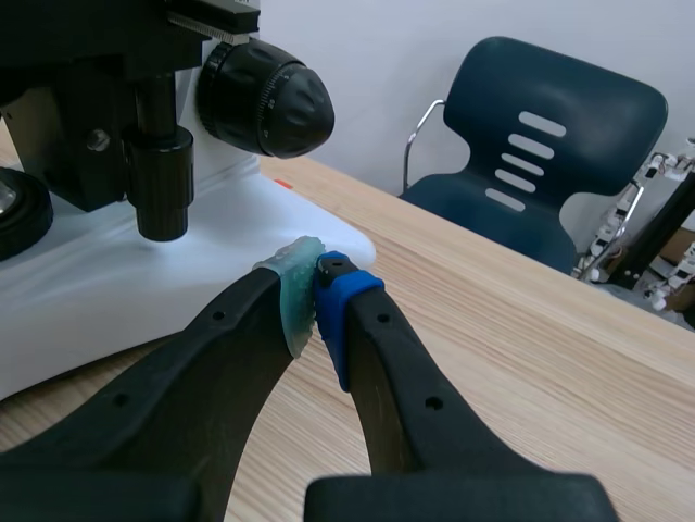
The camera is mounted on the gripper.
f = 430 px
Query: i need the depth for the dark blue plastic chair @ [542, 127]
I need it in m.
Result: 0.961 m.
